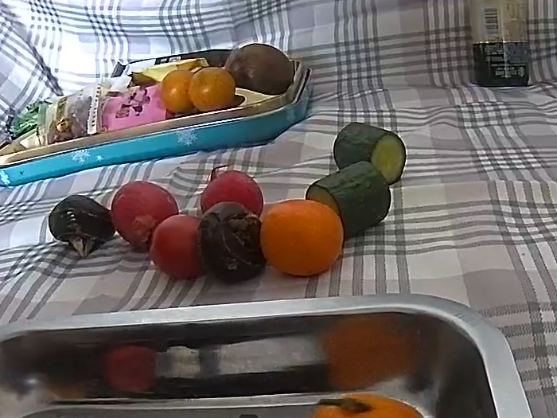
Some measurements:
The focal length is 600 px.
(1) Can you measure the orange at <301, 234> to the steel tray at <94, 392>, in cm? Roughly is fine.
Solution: It's about 12 cm.
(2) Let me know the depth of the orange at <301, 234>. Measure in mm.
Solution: 277 mm from the camera.
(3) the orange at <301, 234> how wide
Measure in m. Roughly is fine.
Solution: It's about 0.04 m across.
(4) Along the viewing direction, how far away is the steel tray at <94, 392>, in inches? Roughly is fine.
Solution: Roughly 10 in.
